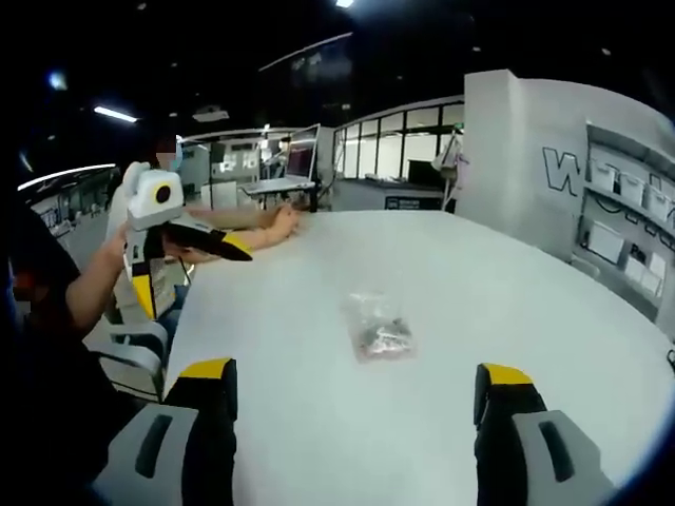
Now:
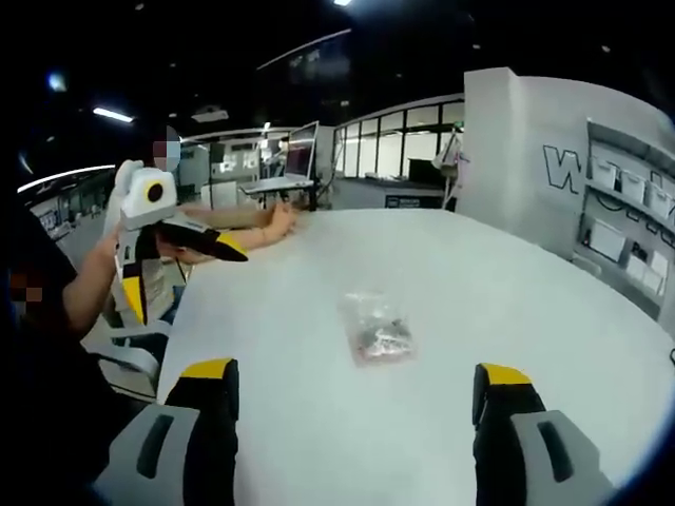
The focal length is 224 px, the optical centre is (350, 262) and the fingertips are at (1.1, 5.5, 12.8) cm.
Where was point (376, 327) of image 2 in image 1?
[378, 325]
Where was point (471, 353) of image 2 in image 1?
[472, 354]
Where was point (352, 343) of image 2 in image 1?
[355, 341]
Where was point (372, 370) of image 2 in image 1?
[374, 367]
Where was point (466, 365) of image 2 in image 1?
[467, 365]
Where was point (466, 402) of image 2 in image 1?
[467, 401]
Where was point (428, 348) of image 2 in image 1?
[428, 347]
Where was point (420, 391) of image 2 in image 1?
[420, 387]
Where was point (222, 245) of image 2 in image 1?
[227, 245]
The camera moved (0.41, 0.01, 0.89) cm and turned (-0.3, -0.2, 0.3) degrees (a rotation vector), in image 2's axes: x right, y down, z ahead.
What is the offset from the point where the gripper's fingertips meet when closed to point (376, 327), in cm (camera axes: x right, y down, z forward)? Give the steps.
Same point in image 1: (378, 325)
Lens distortion: small
With the camera's turn undone = (378, 325) rotated by (0.3, 0.2, -0.3) degrees = (379, 324)
Parallax in x = 379 - 376 = 3 px, too small to triangulate
Depth by eye ≈ 28.7 cm
Right of the camera ≈ 3.5 cm
Down from the camera ≈ 8.6 cm
From the fingertips = (right, down, depth) - fingertips = (3.5, 8.6, 28.7) - (1.1, 5.5, 12.8) = (2.4, 3.1, 15.9) cm
Between the fingers? no
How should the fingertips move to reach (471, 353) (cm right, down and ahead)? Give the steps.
Same point in image 1: (472, 354)
Lens distortion: too large to triangulate
Depth by eye ≈ 23.9 cm
Right of the camera ≈ 15.6 cm
Down from the camera ≈ 11.7 cm
From the fingertips = (right, down, depth) - fingertips = (15.6, 11.7, 23.9) - (1.1, 5.5, 12.8) = (14.5, 6.2, 11.1) cm
Between the fingers? no
